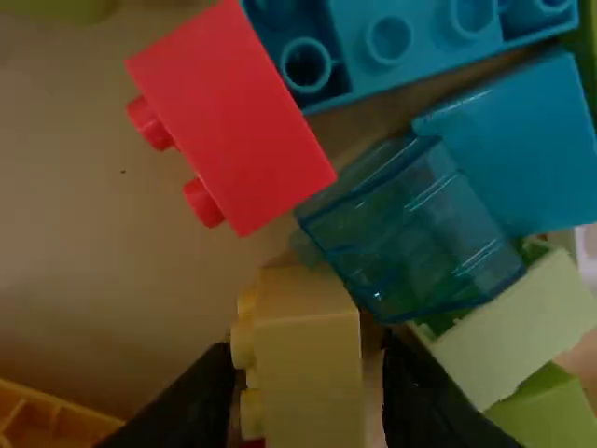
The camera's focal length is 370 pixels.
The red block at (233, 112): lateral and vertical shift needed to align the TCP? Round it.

left by 1 centimetre / up by 6 centimetres

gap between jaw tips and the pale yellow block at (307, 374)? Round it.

3 centimetres

